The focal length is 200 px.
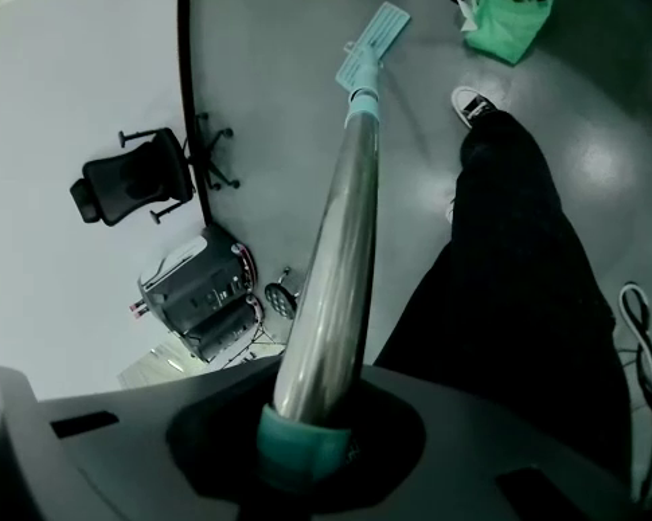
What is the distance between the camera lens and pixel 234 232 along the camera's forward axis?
1961mm

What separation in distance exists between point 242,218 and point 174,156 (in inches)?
31.75

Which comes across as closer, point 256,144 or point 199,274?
point 256,144

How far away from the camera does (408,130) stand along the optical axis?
65.5cm

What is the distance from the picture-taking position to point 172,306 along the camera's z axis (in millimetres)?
1470

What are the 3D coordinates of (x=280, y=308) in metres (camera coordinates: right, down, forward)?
(-0.371, 0.396, 1.614)

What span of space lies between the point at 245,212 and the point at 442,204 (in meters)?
1.474

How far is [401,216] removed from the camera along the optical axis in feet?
2.838

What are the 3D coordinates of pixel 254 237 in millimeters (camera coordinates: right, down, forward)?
(-638, -211, 1737)

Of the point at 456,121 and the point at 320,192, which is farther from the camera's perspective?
the point at 320,192

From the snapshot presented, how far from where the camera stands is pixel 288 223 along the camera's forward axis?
1358 mm

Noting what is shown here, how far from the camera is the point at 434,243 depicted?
2.734ft

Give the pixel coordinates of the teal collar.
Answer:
(305, 445)

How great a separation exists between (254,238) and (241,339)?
5.441 ft

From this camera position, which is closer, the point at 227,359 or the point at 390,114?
the point at 390,114

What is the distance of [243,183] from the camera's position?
142.5 cm

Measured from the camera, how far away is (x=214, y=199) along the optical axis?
186.0 cm

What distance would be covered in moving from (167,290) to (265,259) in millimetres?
960
